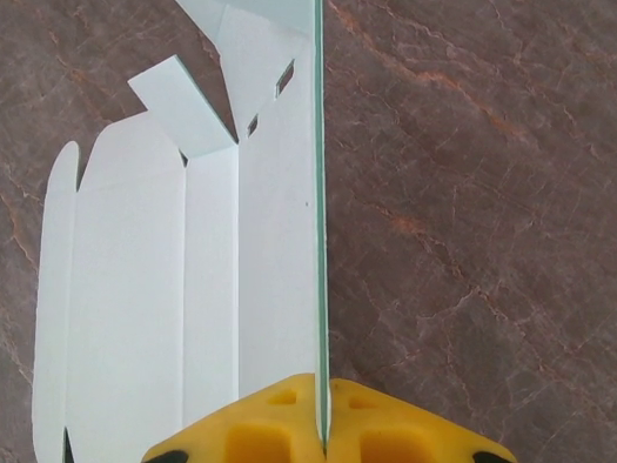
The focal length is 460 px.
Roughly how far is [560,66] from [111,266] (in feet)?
1.08

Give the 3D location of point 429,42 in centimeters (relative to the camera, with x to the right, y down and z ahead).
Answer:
(9.0, -14.1, 33.6)

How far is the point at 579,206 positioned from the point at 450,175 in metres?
0.09

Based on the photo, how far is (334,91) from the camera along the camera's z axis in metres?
0.33

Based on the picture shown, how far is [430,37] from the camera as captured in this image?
1.107ft

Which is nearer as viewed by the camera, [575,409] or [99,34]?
[575,409]

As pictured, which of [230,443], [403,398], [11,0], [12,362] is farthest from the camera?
[11,0]

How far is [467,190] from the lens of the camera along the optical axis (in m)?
0.31

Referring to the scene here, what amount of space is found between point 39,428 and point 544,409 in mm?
314

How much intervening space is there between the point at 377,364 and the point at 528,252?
0.402 feet

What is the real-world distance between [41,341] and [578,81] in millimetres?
411

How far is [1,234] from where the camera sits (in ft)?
1.08

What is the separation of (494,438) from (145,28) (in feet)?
1.25

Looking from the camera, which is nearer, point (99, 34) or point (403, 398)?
point (403, 398)

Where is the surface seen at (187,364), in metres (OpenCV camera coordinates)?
(-0.058, 0.065, 0.225)

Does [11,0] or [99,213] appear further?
[11,0]

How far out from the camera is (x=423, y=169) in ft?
1.03

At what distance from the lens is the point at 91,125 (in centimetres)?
34.5

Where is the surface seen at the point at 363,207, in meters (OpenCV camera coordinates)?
(0.038, -0.016, 0.311)

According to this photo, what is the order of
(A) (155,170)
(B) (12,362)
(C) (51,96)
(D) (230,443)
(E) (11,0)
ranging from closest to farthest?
1. (D) (230,443)
2. (A) (155,170)
3. (B) (12,362)
4. (C) (51,96)
5. (E) (11,0)

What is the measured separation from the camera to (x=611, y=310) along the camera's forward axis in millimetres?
280

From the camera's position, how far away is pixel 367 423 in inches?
2.86

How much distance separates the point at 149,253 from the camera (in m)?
0.25
